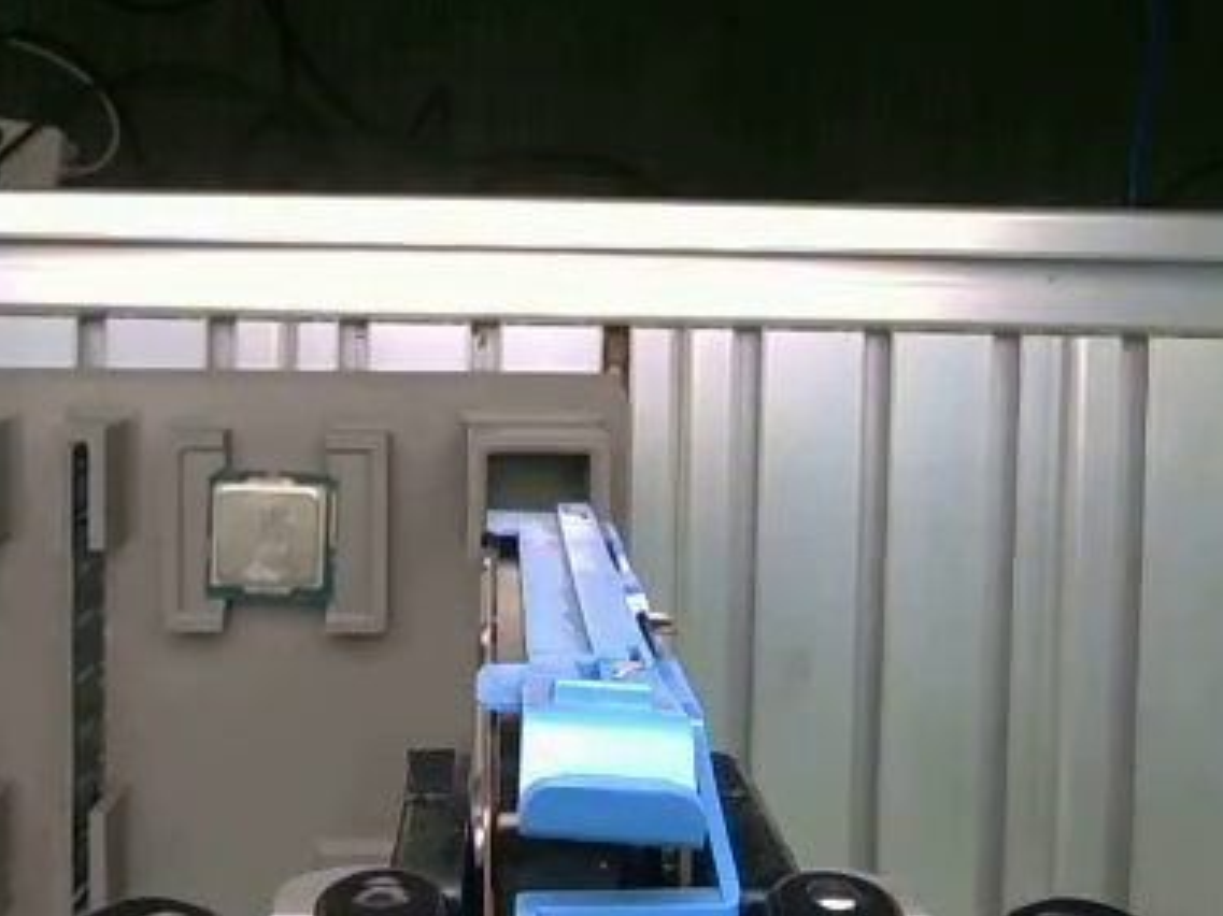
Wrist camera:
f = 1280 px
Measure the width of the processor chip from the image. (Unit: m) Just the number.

0.036

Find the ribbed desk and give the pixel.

[1089, 595]

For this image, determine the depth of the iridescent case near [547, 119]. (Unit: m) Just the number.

iridescent case not visible

